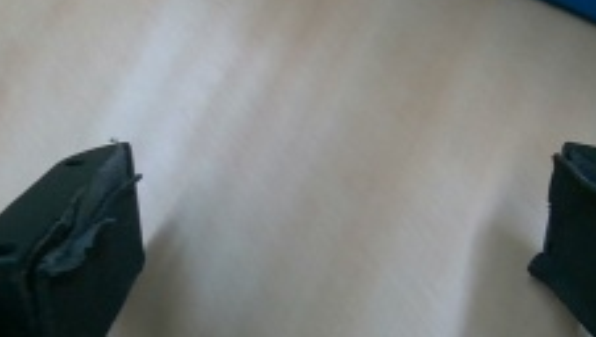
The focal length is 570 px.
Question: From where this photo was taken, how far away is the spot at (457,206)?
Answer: ~106 millimetres

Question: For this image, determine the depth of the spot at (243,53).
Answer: ~123 millimetres

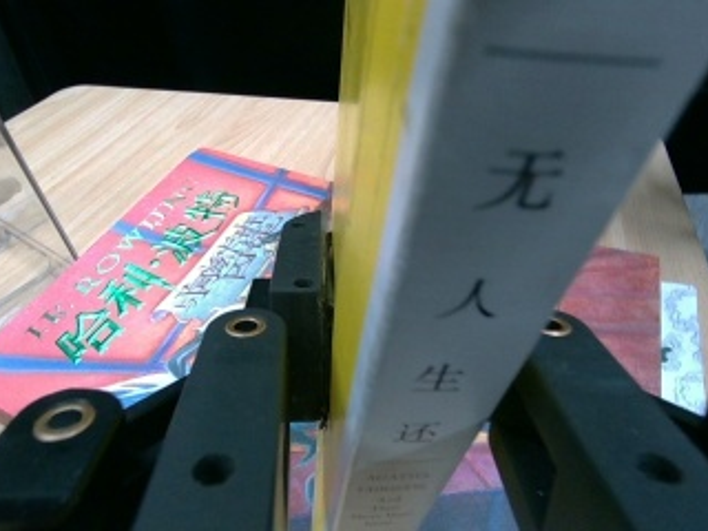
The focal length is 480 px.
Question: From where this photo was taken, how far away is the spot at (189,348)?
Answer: ~187 millimetres

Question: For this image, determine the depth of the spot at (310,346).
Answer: ~89 millimetres

